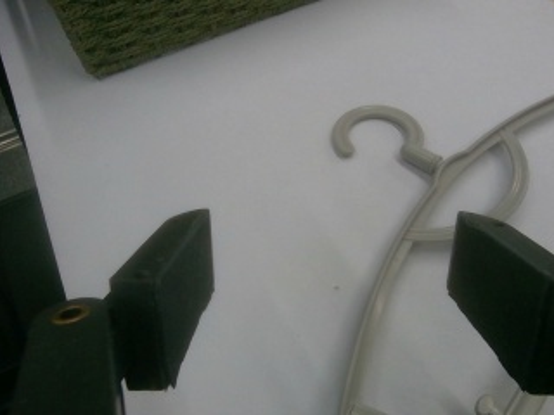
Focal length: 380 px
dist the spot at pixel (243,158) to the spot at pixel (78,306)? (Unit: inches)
8.3in
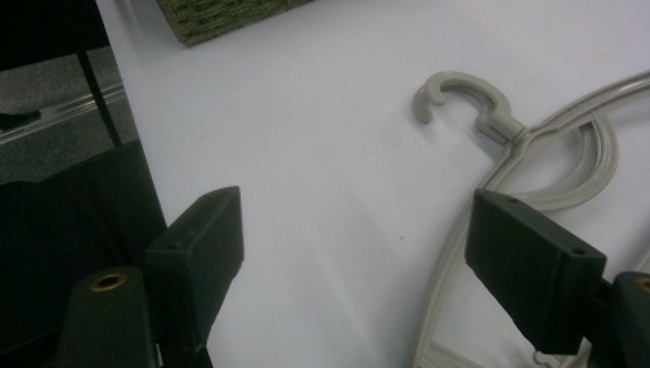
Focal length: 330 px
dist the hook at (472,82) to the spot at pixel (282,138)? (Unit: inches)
6.3in
